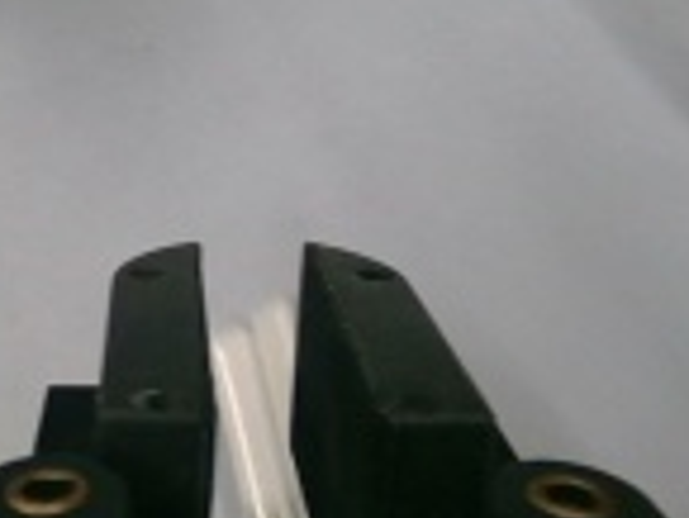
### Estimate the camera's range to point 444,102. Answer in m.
0.188

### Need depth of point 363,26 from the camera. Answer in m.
0.199

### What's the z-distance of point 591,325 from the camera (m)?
0.165

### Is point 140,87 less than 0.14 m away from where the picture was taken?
No

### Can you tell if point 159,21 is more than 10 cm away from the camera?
Yes

